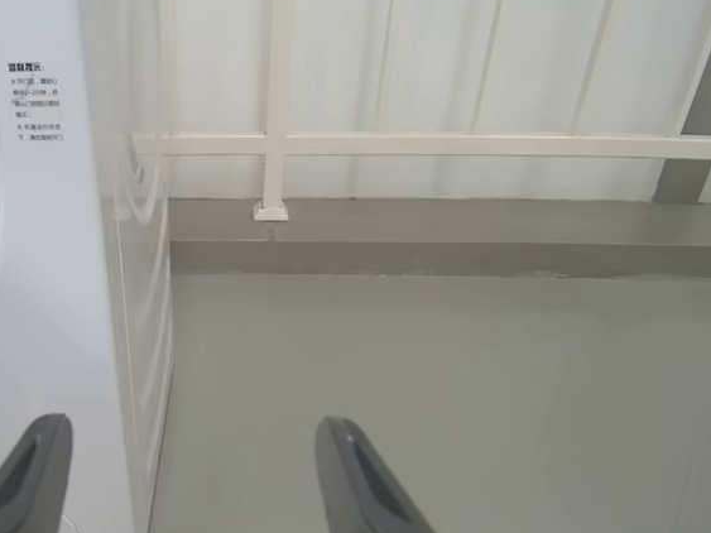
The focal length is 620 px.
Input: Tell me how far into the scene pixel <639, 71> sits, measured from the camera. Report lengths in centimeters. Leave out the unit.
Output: 148.7
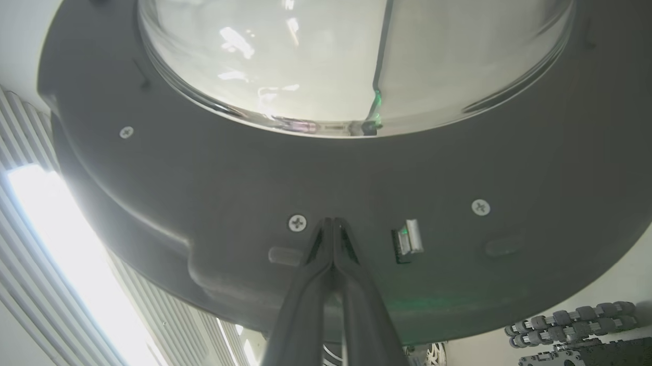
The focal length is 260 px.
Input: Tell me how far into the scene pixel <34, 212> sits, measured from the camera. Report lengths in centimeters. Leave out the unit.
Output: 93.6
